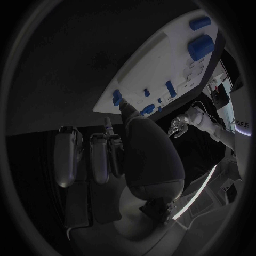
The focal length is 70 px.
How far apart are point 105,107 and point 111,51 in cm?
13.6

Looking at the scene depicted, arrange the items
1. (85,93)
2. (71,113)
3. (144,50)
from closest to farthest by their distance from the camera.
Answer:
(144,50)
(85,93)
(71,113)

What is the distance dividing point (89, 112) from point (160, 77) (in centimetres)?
21.4

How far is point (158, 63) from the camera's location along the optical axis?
0.354 ft

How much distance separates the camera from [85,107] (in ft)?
0.586

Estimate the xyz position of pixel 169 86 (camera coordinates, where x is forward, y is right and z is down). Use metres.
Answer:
(0.161, 0.118, -0.090)

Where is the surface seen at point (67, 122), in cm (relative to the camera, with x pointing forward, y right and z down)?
(18.7, -19.2, -1.5)

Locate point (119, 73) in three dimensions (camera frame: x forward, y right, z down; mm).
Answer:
(125, -12, -84)

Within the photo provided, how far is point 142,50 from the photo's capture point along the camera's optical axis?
0.297 ft

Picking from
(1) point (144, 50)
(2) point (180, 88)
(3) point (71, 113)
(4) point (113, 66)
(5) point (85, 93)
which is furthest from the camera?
(2) point (180, 88)

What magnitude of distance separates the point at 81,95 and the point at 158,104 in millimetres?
340

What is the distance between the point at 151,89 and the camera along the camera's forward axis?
0.181m

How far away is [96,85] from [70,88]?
2.20 inches

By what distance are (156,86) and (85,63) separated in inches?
6.58

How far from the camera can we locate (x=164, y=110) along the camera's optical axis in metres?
0.524

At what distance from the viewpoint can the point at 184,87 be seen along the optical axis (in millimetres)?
235

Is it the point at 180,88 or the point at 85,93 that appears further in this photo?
the point at 180,88

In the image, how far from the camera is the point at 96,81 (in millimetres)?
126

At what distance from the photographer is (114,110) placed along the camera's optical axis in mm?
251

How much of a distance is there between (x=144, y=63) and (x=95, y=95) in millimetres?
123

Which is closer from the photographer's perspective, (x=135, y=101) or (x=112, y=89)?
(x=112, y=89)

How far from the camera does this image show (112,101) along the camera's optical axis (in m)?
0.196
